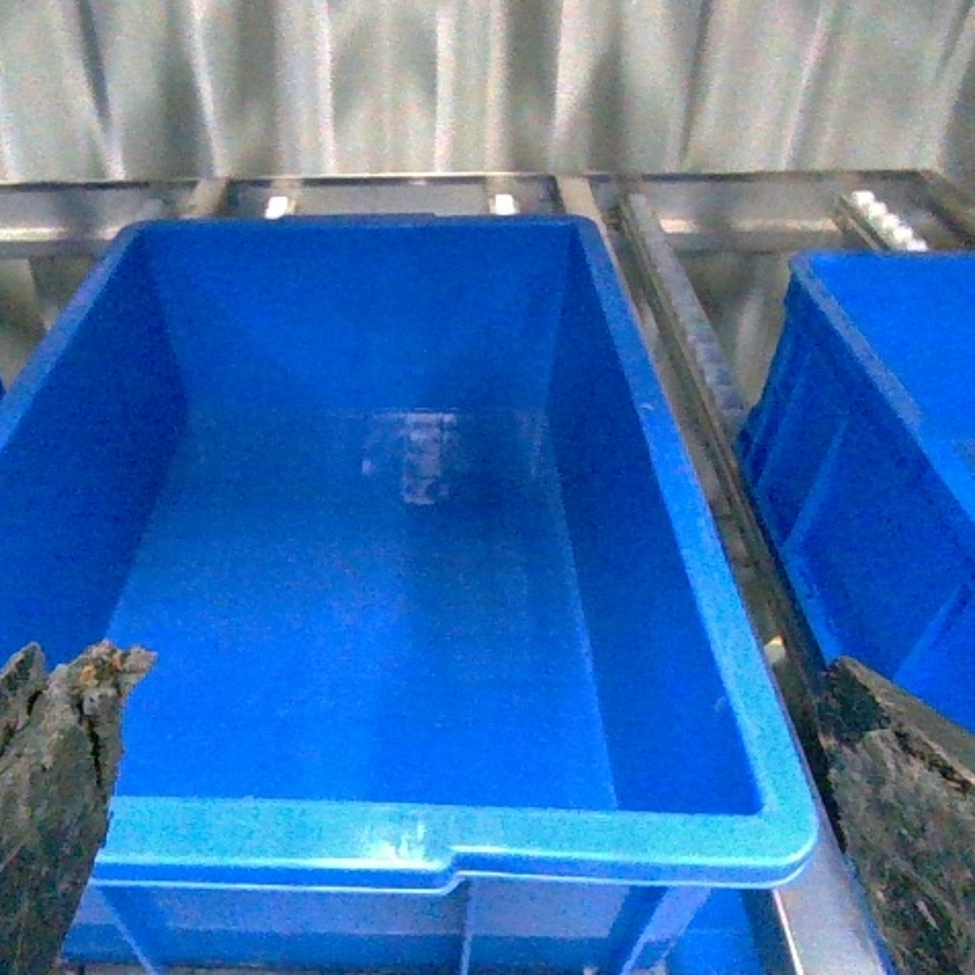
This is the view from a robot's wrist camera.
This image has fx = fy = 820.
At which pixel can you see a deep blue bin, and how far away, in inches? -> (422, 830), 9.6 inches
